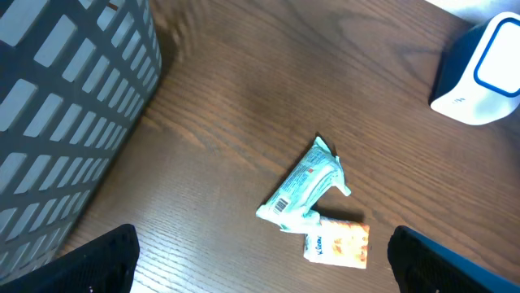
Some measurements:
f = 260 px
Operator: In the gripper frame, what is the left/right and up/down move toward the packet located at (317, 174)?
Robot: Right by 6.7 centimeters / down by 9.6 centimeters.
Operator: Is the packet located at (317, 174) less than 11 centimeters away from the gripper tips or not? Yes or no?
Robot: No.
